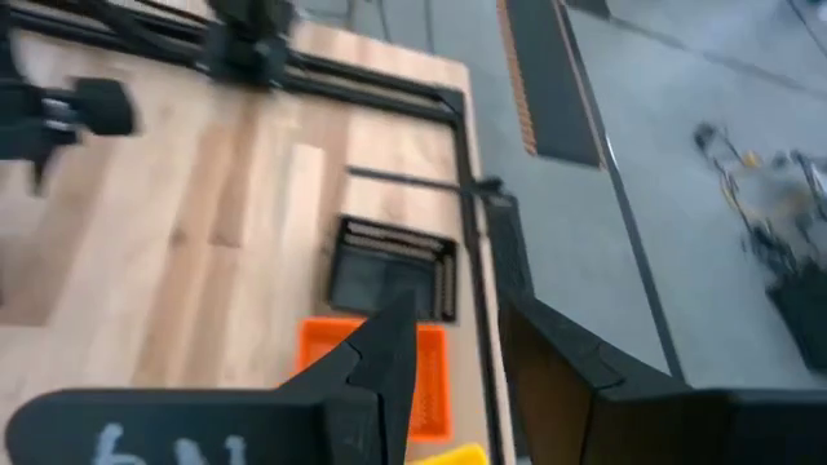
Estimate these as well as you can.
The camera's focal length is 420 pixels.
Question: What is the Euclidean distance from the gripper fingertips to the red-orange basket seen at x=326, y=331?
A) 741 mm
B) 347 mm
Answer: B

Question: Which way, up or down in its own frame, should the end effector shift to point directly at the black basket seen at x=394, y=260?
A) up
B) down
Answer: B

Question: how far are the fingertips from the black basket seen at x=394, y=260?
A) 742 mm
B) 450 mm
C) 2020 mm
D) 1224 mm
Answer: B

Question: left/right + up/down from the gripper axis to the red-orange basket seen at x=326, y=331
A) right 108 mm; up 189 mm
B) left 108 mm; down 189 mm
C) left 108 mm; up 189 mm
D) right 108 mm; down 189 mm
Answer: B

